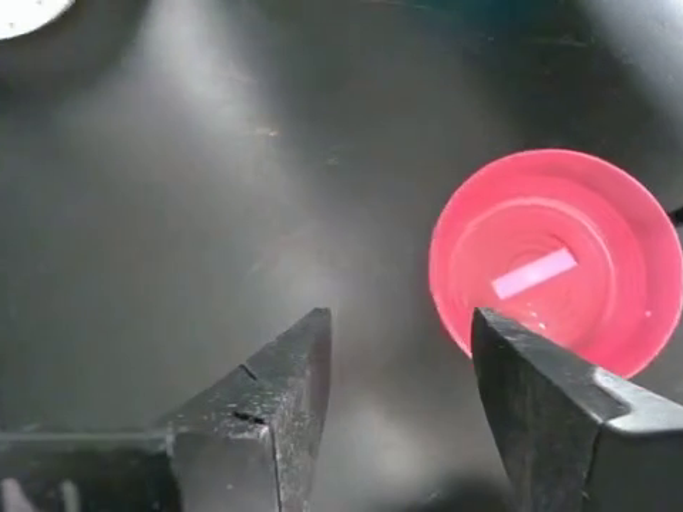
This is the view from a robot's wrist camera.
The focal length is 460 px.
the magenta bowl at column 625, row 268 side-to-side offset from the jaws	12.7 centimeters to the right
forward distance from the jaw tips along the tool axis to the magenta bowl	13.1 centimeters
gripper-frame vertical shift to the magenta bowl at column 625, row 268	3.7 centimeters down
